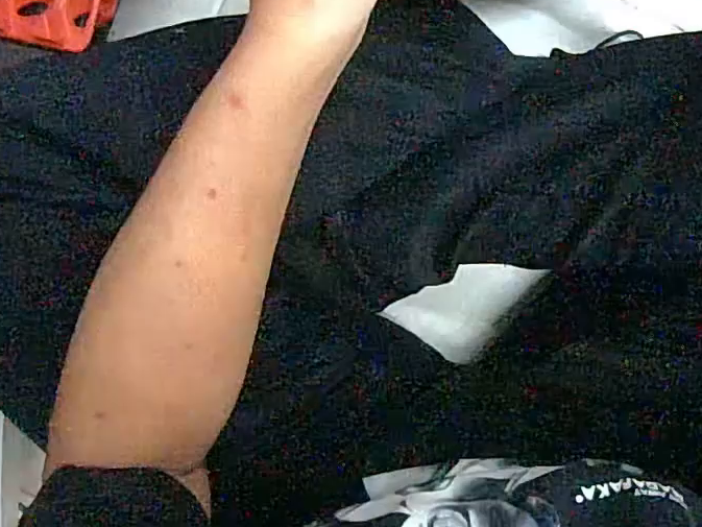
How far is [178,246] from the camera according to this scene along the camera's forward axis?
0.28 meters

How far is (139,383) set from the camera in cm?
29.3

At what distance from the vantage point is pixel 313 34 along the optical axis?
0.834 feet

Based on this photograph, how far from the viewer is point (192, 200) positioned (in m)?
0.28

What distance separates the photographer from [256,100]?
0.856 ft

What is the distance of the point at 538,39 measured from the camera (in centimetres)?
49.5

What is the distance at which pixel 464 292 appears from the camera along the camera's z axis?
601 millimetres
